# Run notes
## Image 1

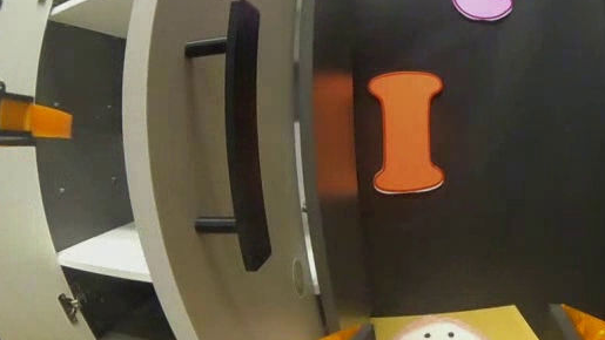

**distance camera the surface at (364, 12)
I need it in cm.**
86.1 cm

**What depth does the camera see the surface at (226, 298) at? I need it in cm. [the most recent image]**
21.9 cm

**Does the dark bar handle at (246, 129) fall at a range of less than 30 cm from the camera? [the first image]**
Yes

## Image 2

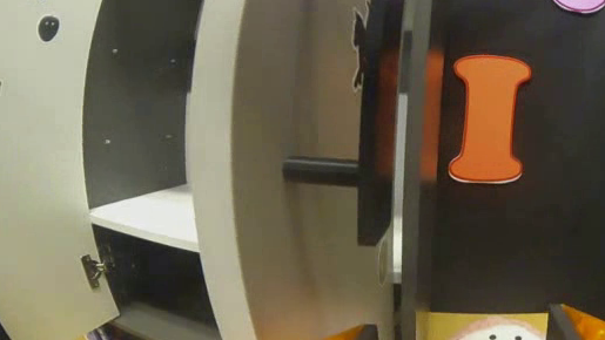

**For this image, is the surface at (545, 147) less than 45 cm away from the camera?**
No

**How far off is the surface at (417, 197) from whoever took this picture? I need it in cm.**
33.1 cm

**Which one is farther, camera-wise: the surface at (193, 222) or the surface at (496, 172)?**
The surface at (496, 172)

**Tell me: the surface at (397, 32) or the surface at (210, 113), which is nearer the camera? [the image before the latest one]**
The surface at (210, 113)

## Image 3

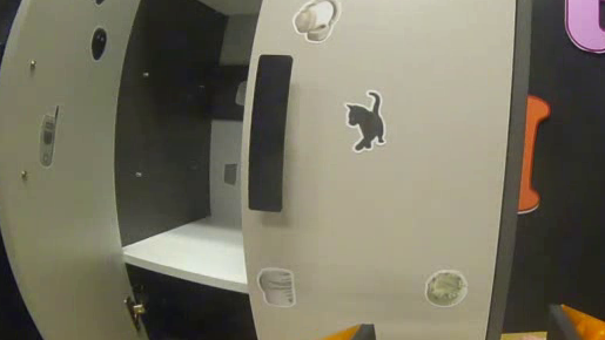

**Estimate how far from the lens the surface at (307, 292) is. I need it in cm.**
39.0 cm

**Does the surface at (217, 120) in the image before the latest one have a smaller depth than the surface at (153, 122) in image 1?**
Yes

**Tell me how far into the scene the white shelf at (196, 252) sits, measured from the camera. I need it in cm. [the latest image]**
53.5 cm

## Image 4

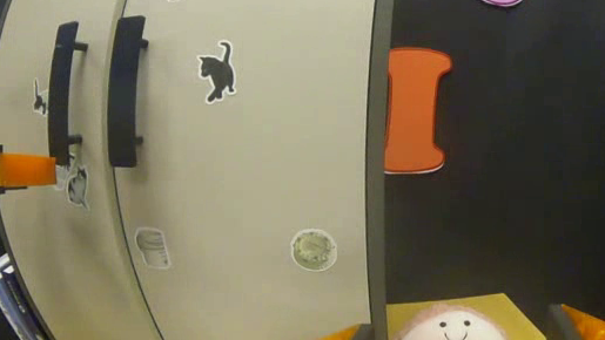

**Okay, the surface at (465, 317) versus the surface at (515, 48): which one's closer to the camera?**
The surface at (465, 317)

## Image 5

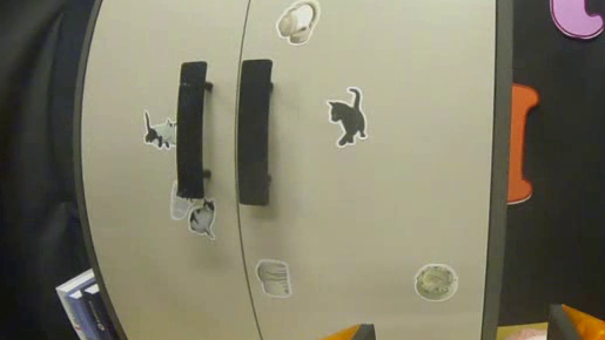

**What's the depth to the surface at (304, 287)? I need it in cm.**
38.3 cm

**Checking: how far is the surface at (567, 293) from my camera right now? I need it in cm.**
74.9 cm

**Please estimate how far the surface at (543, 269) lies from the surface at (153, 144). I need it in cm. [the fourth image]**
98.9 cm

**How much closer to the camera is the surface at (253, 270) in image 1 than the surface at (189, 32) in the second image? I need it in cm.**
57.3 cm

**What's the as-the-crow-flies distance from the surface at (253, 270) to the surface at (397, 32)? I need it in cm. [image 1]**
83.3 cm

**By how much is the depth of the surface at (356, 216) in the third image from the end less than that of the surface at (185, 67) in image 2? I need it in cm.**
41.0 cm

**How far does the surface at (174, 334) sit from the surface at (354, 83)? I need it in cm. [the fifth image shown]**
43.9 cm

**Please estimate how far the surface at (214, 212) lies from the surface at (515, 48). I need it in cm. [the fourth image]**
81.9 cm

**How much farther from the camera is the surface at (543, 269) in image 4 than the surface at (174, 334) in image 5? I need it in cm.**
37.6 cm

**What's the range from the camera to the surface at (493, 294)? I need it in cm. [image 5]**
33.6 cm

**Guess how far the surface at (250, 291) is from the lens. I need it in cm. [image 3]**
40.9 cm

